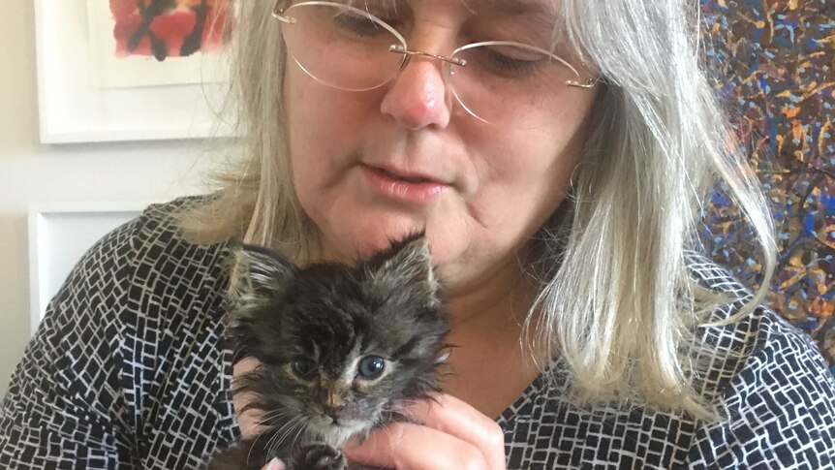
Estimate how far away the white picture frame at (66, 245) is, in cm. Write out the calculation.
Endpoints: (145, 202), (30, 330)
Actual span ~ 16.3 cm
Span in pixels = sqrt((145 - 30)**2 + (330 - 202)**2) = 172 px
Focal length ~ 910 px
Distance from the camera = focal length * actual span / span in pixels = 910 * 16.3 / 172 = 86.2 cm
